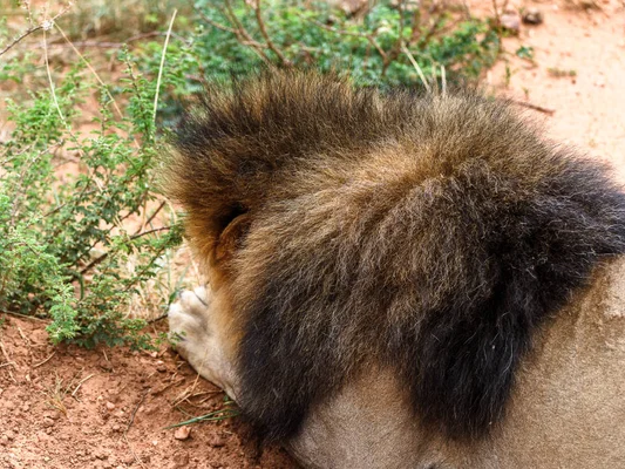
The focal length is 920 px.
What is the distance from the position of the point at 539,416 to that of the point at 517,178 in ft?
2.59

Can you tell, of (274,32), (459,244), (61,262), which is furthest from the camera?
(274,32)

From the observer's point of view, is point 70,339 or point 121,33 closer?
point 70,339

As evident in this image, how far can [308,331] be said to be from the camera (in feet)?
10.2

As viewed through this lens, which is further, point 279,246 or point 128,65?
point 128,65

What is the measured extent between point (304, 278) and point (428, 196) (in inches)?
19.7

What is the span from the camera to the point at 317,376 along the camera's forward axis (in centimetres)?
314

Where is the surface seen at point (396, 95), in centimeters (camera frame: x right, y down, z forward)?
(32, -52, 347)

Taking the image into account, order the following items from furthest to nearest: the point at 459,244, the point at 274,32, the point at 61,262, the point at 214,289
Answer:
the point at 274,32 → the point at 61,262 → the point at 214,289 → the point at 459,244

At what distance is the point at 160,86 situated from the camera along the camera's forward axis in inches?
179

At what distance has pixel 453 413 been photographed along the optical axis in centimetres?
301

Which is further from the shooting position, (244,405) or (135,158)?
(135,158)

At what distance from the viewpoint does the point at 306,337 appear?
312cm

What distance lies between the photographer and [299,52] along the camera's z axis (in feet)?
20.7

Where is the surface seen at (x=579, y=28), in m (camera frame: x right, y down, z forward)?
(2.04, -1.57, 7.04)

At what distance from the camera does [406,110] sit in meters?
3.36

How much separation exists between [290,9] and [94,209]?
3.07 meters

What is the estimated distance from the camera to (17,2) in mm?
3636

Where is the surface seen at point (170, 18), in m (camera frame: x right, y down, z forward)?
(-1.10, -1.68, 7.13)

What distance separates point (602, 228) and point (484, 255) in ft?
1.34

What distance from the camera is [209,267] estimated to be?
352cm

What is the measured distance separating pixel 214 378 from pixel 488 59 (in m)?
3.57

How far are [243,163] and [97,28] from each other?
4441 mm
